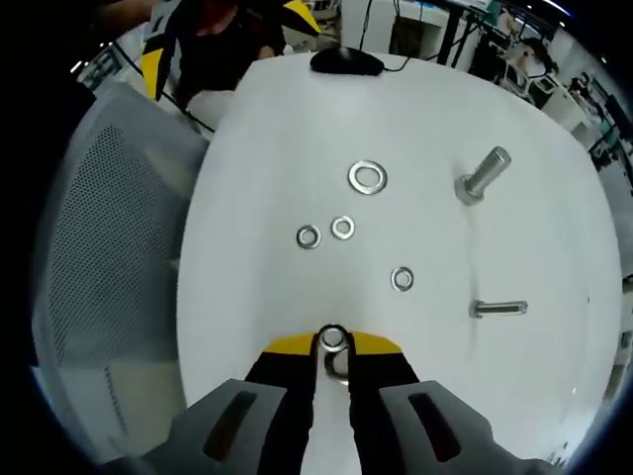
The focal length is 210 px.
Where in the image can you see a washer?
(332, 339)

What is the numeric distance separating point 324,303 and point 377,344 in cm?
6.6

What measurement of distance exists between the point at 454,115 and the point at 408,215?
18.4 cm

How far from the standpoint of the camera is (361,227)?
165mm

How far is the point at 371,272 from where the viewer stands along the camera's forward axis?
15.4cm

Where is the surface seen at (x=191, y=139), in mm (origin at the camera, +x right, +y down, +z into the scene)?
(-159, -123, 195)

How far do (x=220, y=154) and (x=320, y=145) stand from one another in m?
0.11

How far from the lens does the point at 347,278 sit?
0.504ft

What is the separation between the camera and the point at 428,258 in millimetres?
154

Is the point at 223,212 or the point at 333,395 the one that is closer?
the point at 333,395

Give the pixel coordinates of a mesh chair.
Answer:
[109, 248]

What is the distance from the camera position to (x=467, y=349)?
0.421 feet

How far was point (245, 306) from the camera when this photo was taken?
152 mm

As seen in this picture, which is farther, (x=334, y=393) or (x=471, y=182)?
(x=471, y=182)

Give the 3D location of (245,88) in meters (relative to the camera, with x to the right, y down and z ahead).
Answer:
(-0.118, -0.231, 0.240)

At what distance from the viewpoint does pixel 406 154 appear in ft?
0.60

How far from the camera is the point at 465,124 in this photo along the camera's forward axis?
0.20 m

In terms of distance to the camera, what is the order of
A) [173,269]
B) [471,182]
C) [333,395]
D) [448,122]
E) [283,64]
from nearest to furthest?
1. [333,395]
2. [471,182]
3. [173,269]
4. [448,122]
5. [283,64]

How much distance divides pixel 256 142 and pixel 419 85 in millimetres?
249
